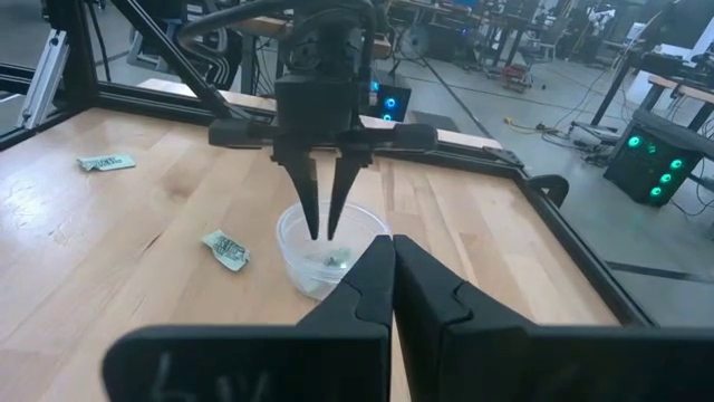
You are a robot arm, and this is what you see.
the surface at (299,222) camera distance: 13.9 inches
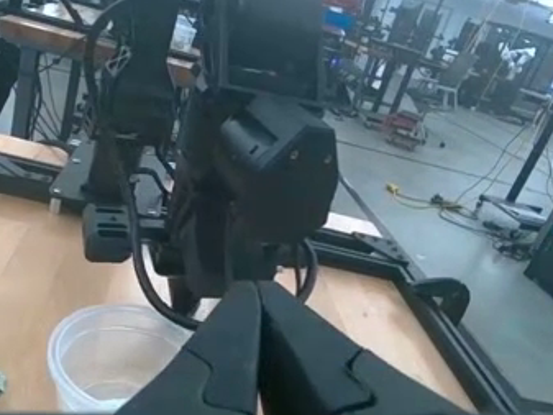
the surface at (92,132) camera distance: 21.9 inches
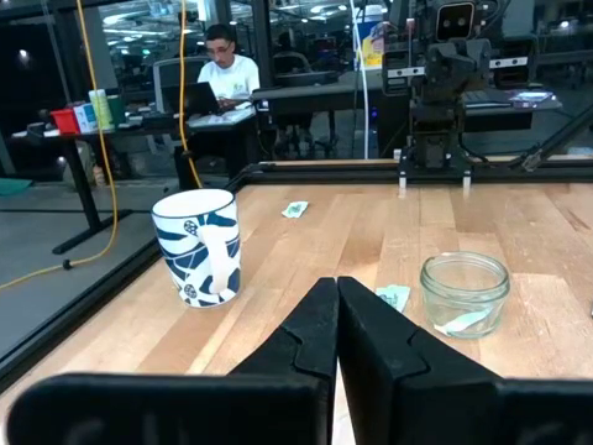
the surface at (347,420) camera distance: 10.7 inches
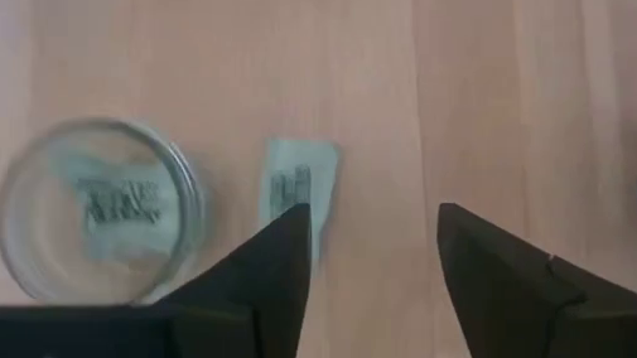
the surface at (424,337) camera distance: 7.5 inches
